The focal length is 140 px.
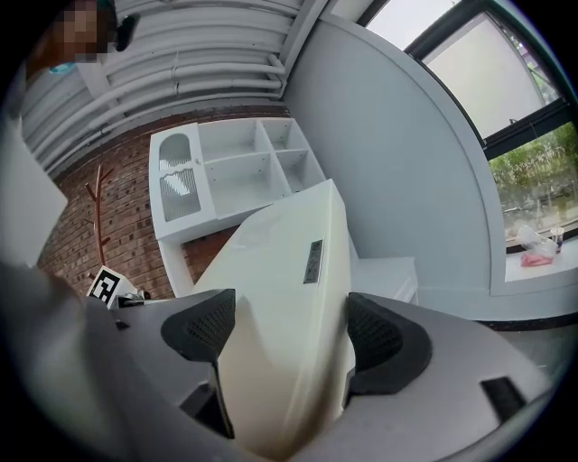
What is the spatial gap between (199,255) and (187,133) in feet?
2.52

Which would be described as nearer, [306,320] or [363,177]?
[306,320]

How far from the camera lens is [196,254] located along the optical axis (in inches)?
31.15

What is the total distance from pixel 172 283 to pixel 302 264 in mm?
680

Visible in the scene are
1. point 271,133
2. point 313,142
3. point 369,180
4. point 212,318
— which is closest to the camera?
point 212,318

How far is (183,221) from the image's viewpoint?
52.4cm

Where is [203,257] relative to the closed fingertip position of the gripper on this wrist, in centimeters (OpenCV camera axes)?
(-56.5, 14.8, 69.9)

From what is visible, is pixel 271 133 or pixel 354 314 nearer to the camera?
pixel 354 314

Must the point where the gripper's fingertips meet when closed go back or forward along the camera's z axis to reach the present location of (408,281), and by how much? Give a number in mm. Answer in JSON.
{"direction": "forward", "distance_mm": 372}

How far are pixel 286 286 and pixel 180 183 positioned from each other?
2.499 feet

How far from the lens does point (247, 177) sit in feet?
3.04

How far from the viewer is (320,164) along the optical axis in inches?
48.43

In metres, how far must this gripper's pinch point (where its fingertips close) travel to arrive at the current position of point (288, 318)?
0.04

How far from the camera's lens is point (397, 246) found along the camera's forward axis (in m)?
0.81

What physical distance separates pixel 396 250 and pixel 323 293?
41.94 inches

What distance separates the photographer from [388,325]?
0.04m

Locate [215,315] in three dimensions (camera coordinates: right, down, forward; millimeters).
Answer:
(-42, 50, 63)

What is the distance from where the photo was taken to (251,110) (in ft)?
3.87

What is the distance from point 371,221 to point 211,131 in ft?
4.28

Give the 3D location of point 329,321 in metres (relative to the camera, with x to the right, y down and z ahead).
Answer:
(0.021, 0.051, 0.064)

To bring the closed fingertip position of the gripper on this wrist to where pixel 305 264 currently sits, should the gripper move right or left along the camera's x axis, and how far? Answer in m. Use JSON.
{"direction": "right", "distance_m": 0.018}

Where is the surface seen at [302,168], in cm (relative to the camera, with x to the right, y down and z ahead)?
(9.8, -45.6, 100.2)

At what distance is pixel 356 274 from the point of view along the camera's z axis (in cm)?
67.4

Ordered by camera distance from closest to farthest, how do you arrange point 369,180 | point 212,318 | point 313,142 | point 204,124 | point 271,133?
1. point 212,318
2. point 204,124
3. point 369,180
4. point 271,133
5. point 313,142

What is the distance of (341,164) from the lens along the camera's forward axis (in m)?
1.03

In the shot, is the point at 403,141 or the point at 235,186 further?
the point at 235,186

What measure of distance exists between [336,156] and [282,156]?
1.610 feet
